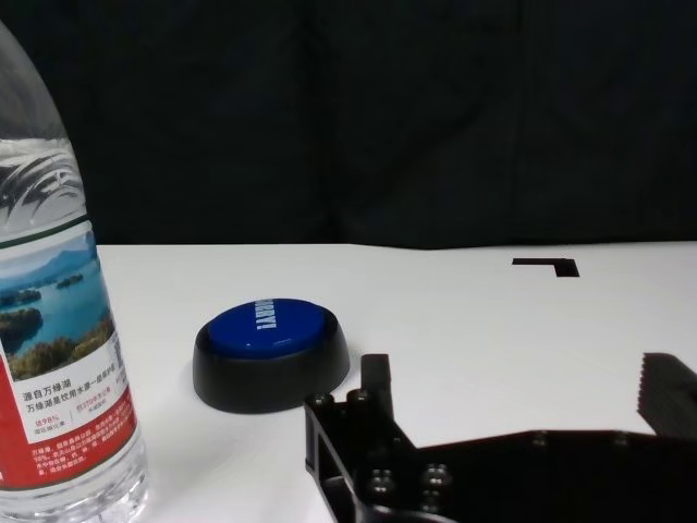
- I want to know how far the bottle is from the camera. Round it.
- 9 inches
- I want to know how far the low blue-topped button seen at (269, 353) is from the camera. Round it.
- 13 inches
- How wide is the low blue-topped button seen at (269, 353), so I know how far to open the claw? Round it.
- 3 inches
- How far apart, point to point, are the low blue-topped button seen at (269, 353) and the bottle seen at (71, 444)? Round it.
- 5 inches
